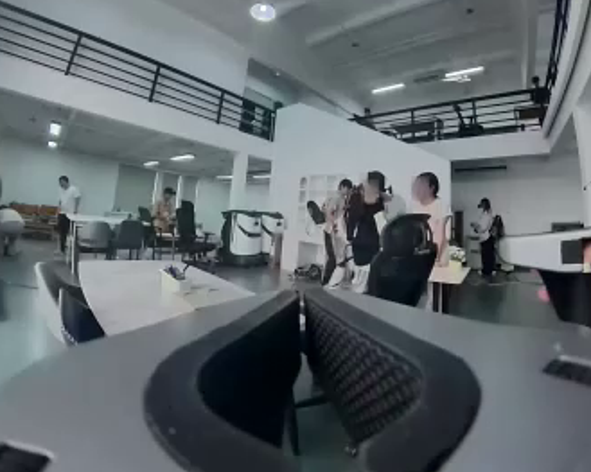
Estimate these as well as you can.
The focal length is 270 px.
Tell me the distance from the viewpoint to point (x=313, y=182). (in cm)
About 519.1 cm from the camera.

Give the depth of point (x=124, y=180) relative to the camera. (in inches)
I'd estimate 271.1 in.

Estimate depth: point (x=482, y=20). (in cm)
I'd say 432.5 cm.

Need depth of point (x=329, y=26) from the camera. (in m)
Estimated at 5.493 m.

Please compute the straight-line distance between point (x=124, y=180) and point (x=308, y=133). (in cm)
roughly 545.5 cm

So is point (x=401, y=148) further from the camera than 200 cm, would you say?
Yes.

